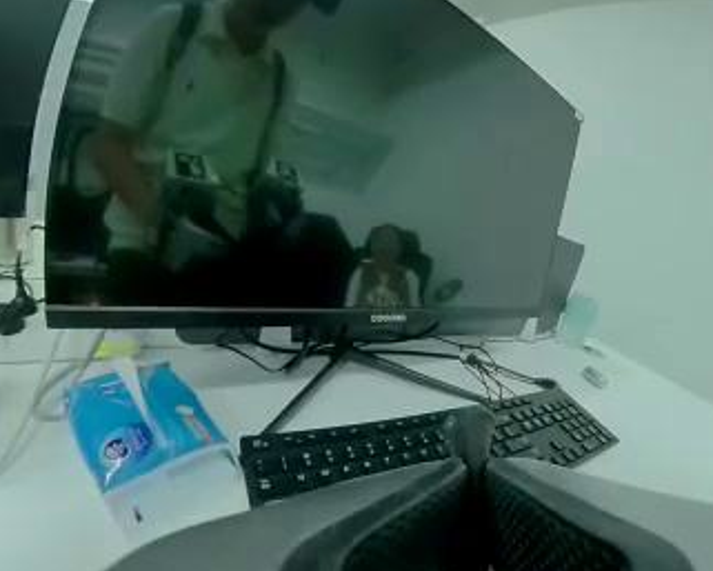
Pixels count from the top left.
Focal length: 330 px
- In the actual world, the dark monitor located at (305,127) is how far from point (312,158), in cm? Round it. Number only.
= 3
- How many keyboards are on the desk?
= Just one
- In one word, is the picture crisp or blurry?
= Blurry
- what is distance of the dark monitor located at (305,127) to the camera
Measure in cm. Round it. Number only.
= 28
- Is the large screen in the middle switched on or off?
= It looks switched off, with a dark screen showing reflections.
